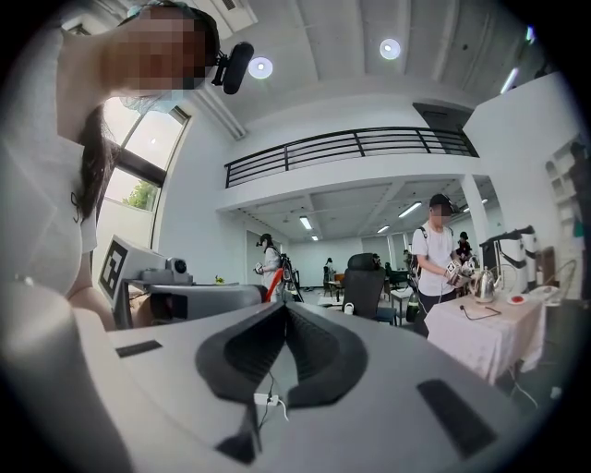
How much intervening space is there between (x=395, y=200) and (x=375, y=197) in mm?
564

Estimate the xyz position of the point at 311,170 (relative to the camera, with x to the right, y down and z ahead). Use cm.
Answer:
(38.3, -116.9, 233.9)

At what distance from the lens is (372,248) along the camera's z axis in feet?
16.332

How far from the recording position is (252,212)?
3.775m

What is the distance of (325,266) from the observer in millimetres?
5213

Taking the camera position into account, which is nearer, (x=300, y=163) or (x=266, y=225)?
(x=300, y=163)

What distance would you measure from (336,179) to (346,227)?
3175mm

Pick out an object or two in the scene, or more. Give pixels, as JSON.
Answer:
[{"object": "orange knife", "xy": [272, 286]}]

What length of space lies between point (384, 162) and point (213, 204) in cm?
339.9

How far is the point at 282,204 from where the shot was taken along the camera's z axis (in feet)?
11.146

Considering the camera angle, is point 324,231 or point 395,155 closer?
point 395,155

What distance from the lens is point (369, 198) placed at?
309.1 cm

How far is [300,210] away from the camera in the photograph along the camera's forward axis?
3718mm

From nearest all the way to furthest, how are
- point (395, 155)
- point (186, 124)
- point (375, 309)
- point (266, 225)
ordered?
point (375, 309)
point (395, 155)
point (186, 124)
point (266, 225)

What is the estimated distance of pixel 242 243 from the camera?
360.8 cm

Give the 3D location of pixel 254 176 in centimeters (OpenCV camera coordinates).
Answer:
(-80.3, -132.7, 294.8)

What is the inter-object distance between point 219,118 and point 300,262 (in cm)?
542.1

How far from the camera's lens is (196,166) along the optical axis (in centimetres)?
230.0
